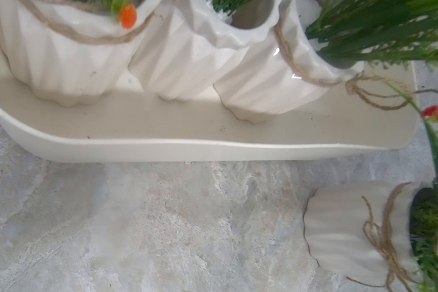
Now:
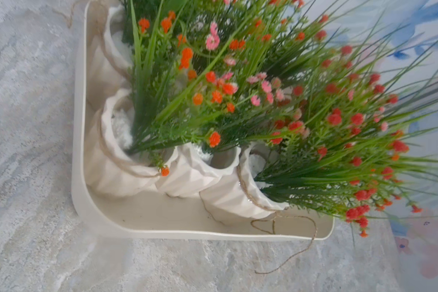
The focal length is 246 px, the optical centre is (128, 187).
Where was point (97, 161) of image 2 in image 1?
[10, 18]
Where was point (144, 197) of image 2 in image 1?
[120, 100]
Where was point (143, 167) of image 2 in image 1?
[86, 13]
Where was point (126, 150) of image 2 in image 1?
out of view
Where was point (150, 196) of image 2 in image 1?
[130, 100]
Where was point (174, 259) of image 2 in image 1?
[169, 191]
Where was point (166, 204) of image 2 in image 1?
[156, 112]
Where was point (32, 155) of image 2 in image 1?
out of view
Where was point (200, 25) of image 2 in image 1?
out of view
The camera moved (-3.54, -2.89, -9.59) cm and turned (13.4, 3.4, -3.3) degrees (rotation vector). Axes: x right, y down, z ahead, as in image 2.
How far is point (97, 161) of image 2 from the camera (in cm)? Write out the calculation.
Same point in image 1: (10, 18)
Lens distortion: small, but non-square pixels can throw off triangulation
Depth by eye ≈ 23.0 cm
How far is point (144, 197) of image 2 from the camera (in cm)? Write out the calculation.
Same point in image 1: (120, 100)
Lens distortion: small, but non-square pixels can throw off triangulation
Depth by eye ≈ 30.5 cm
